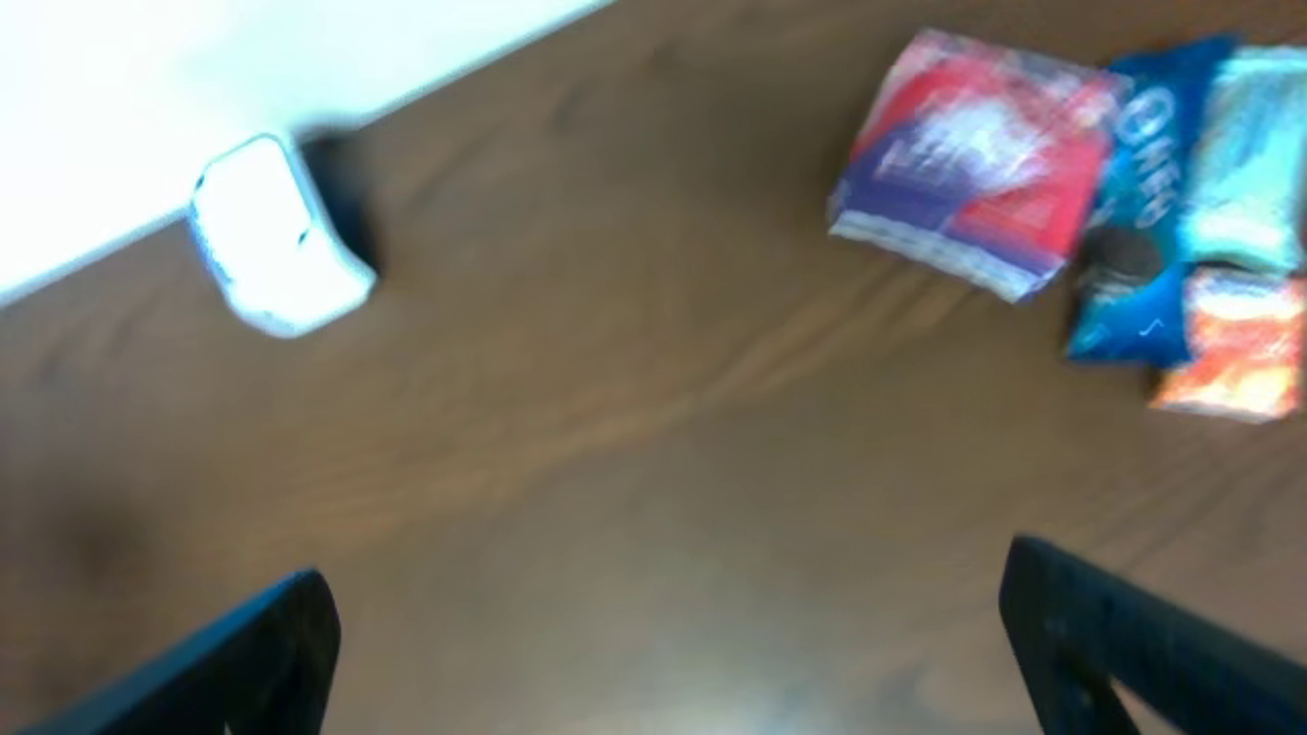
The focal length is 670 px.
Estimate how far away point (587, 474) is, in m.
0.451
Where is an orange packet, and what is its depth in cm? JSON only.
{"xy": [1240, 384], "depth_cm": 35.3}
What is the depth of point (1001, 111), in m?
0.381
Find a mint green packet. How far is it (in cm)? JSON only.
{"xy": [1246, 194], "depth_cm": 36.7}
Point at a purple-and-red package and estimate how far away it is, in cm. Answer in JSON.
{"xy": [983, 145], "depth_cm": 37.9}
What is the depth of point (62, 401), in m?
0.583
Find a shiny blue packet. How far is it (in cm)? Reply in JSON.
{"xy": [1132, 246], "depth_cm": 37.3}
